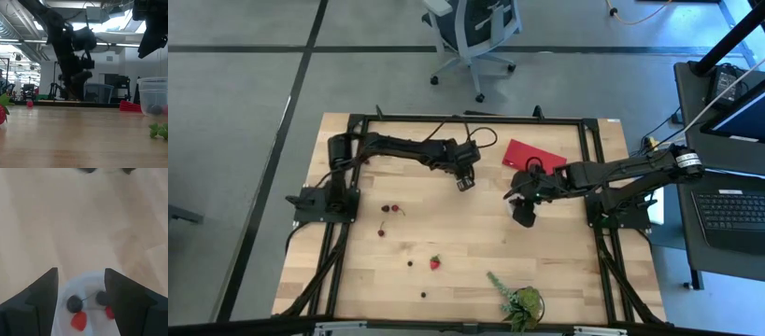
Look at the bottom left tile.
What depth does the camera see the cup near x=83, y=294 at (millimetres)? The depth is 245 millimetres.
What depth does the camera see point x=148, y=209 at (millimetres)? The depth is 281 millimetres.
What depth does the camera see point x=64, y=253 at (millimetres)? The depth is 260 millimetres.
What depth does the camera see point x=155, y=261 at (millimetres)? The depth is 260 millimetres.
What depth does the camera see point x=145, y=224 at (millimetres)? The depth is 275 millimetres.
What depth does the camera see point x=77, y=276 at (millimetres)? The depth is 252 millimetres.
